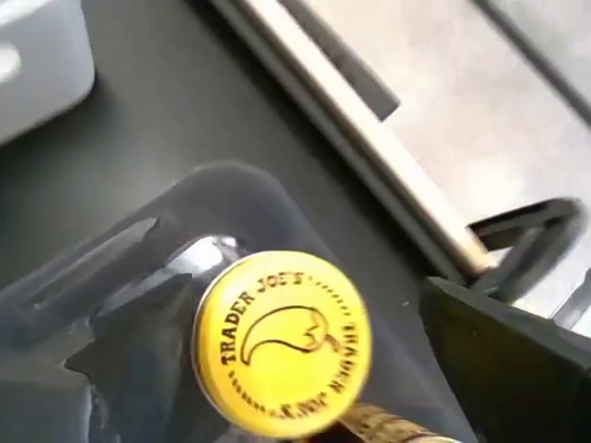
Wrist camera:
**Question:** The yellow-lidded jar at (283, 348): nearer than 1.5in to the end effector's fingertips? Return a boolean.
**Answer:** true

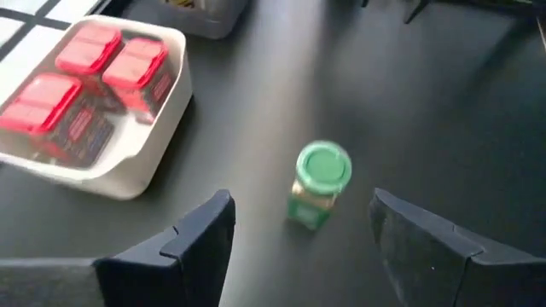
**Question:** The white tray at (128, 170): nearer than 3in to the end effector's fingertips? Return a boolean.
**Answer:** false

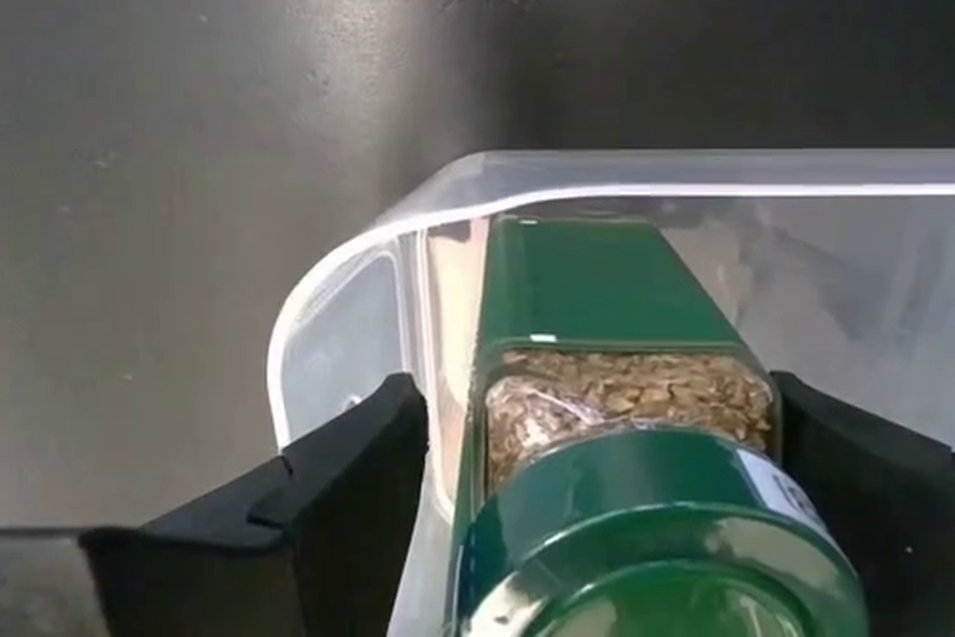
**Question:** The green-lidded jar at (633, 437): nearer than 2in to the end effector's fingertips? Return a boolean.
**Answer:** true

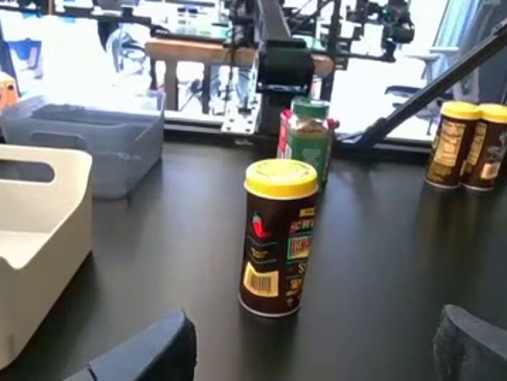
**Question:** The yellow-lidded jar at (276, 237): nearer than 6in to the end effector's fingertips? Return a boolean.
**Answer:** false

